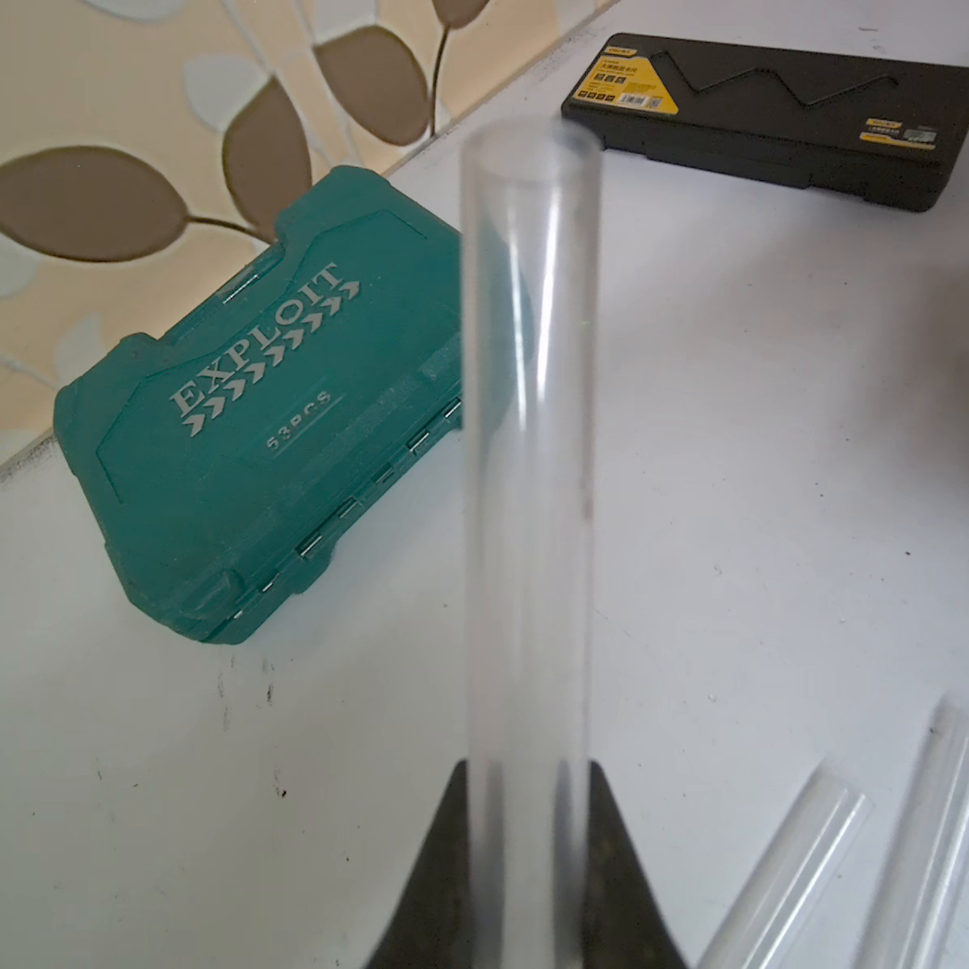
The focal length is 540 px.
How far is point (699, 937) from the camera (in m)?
0.20
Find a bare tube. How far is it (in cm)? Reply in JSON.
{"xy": [937, 832], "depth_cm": 19.6}
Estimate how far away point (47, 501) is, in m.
0.36
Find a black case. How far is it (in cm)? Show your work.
Position in the image: (802, 119)
Edges: (564, 101), (963, 141)
Size in the image = √((963 − 564)² + (141 − 101)²) = 401 px
Physical size ≈ 23.9 cm
Depth = focal length × physical size ÷ size in the image = 540 × 23.9 ÷ 401 = 32.2 cm
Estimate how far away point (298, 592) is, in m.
0.28
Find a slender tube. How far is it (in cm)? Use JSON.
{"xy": [802, 856], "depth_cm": 20.1}
